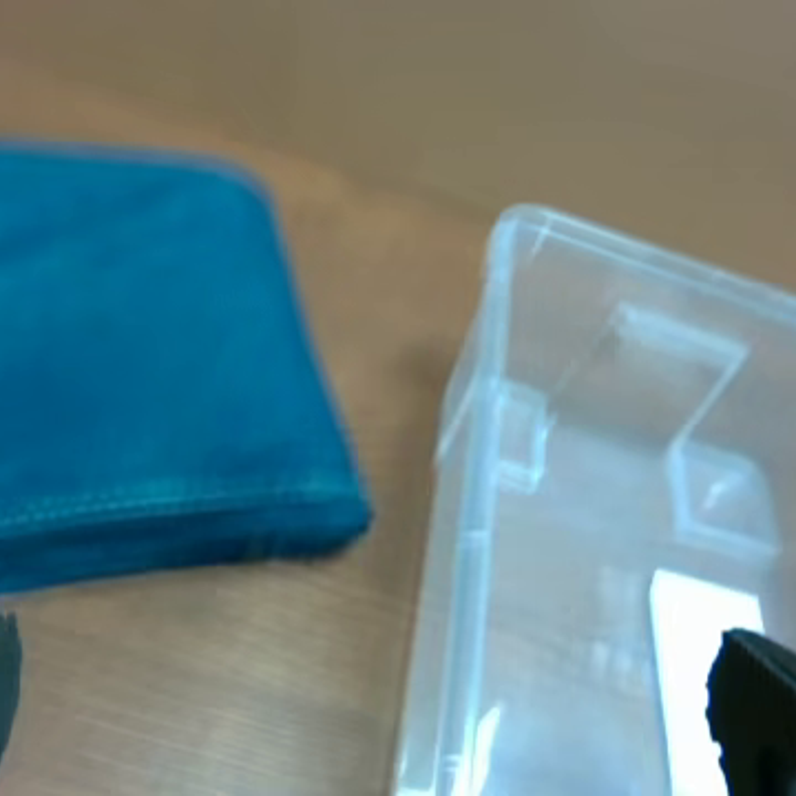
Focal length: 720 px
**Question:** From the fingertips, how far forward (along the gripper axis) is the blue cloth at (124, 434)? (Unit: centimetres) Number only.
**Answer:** 23.3

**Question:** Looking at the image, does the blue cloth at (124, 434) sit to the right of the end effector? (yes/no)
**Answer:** no

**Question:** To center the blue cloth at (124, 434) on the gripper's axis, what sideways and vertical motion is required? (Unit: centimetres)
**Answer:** left 11.4, down 9.6

